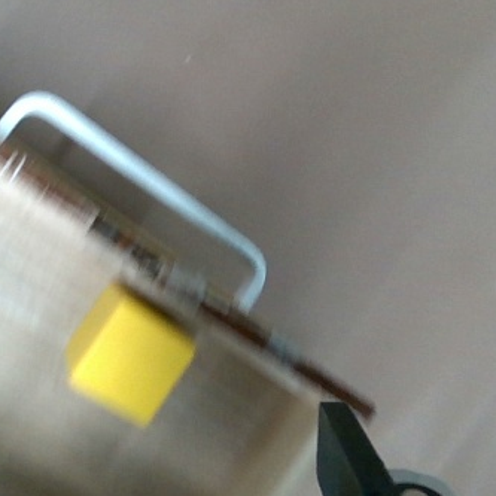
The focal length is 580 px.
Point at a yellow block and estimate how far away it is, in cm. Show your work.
Position in the image: (128, 353)
Edge pixels: (96, 401), (157, 309)
Apparent size = sqrt((157 - 96)**2 + (401 - 309)**2) = 110 px
Actual size ~ 5.7 cm
Depth = focal length * actual size / apparent size = 580 * 5.7 / 110 = 30.1 cm
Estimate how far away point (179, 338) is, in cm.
30.2
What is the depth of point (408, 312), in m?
0.519
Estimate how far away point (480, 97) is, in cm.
50.7
